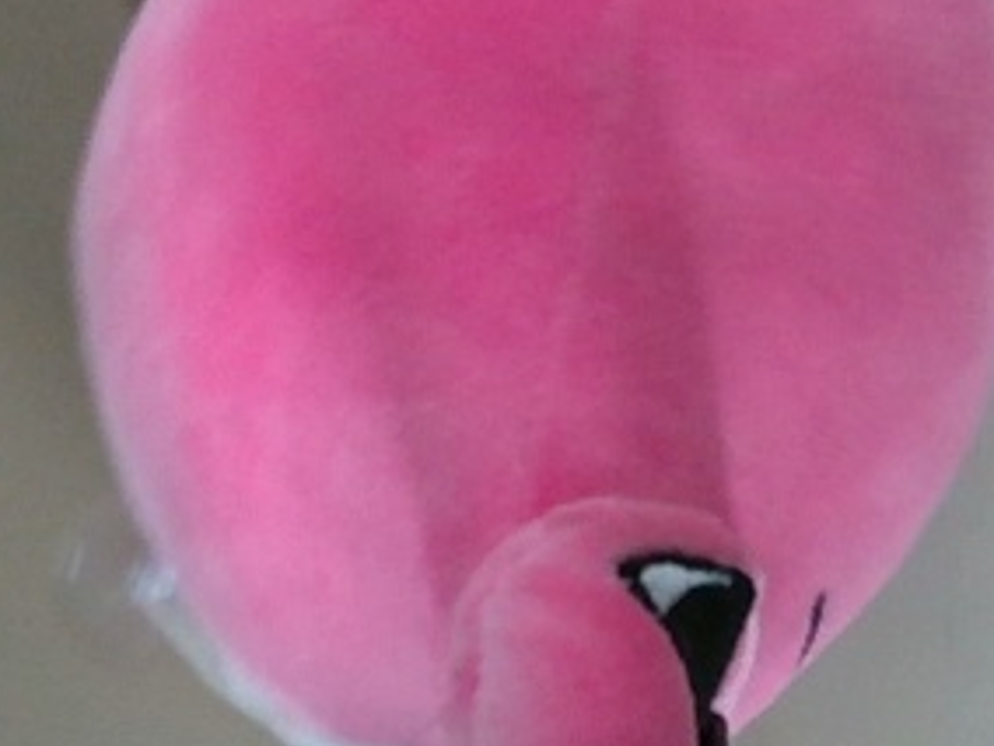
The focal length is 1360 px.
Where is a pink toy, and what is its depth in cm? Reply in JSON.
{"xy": [558, 180], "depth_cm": 15.8}
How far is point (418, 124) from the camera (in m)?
0.160
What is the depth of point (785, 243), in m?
0.163
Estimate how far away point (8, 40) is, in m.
0.263
